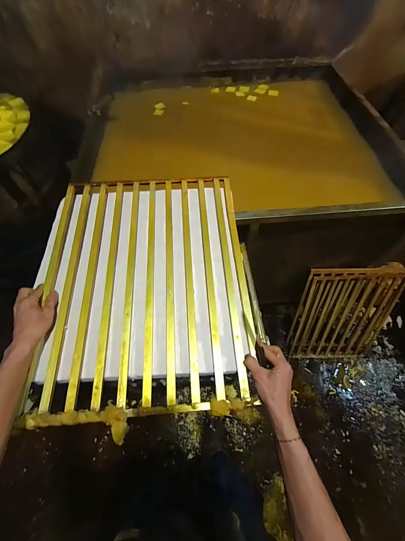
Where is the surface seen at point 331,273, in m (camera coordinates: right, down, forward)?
(0.595, 0.012, 1.063)

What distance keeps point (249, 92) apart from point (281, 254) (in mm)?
931

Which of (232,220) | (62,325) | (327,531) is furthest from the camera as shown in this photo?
(232,220)

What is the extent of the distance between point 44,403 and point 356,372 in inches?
59.48

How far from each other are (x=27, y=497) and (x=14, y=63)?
2.111 meters

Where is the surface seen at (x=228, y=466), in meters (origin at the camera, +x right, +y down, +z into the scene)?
(0.129, 0.961, 1.136)

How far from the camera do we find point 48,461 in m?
1.152

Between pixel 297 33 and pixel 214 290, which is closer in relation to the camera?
pixel 214 290

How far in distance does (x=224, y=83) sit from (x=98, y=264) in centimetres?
135.6

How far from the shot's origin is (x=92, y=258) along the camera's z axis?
564 millimetres

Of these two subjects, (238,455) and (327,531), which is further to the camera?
(238,455)

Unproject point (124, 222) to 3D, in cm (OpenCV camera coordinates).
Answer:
(-21.7, -13.5, 64.8)

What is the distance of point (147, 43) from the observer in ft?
3.779

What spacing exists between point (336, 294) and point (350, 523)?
1.022m

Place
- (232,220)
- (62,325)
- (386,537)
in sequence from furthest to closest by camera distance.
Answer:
1. (386,537)
2. (232,220)
3. (62,325)

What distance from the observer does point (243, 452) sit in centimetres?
117.0

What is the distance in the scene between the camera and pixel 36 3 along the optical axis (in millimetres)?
1017

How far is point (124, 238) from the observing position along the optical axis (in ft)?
2.071

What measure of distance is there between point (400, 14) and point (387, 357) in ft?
5.740

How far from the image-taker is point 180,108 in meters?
1.208

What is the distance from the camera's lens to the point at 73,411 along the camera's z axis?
419 millimetres

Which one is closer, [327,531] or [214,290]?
[327,531]

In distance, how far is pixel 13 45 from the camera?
1122mm
